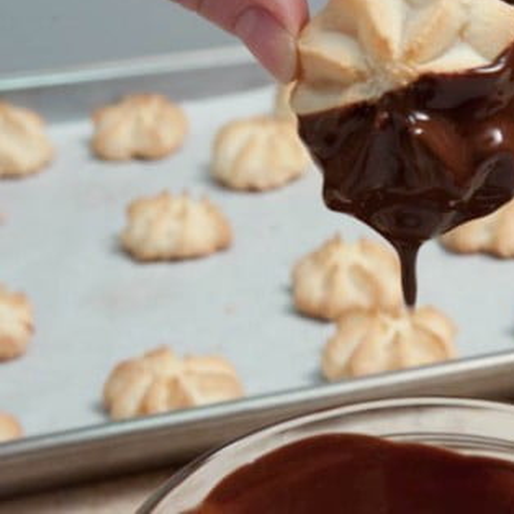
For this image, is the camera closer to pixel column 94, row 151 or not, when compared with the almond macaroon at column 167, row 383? no
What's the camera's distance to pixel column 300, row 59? 52.9 centimeters
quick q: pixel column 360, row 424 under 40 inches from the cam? yes
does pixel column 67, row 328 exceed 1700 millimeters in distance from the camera no
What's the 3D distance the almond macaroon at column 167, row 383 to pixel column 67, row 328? 7.6 centimeters
